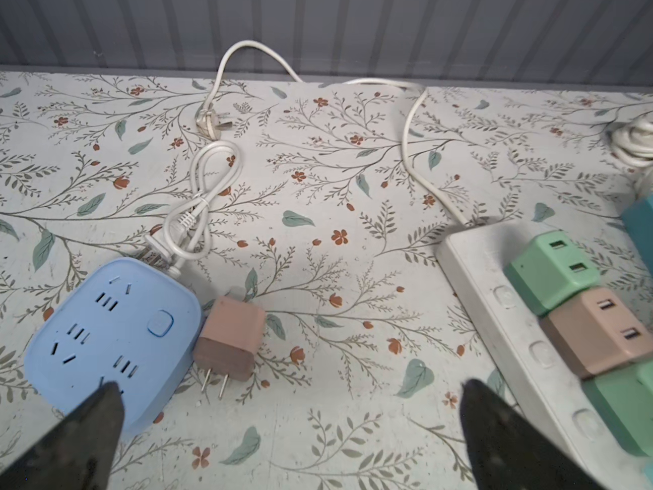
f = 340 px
If the arm on the image's left takes whichever of the two is further left, which does it take, the plug @ [231, 335] or the white power strip @ [476, 253]? the plug
In the camera image, is it false that the plug @ [231, 335] isn't on the white power strip @ [476, 253]'s right? no
